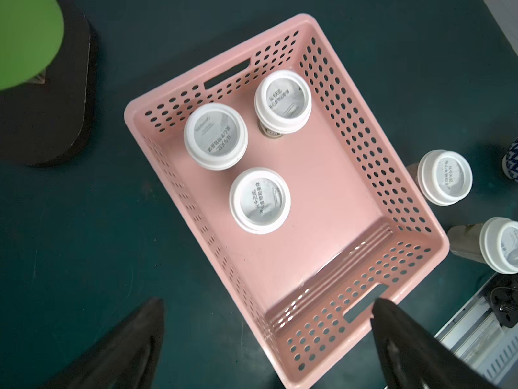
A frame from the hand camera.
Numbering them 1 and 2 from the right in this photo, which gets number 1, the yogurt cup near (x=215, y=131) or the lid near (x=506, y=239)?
the lid

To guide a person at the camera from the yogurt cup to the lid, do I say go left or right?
right

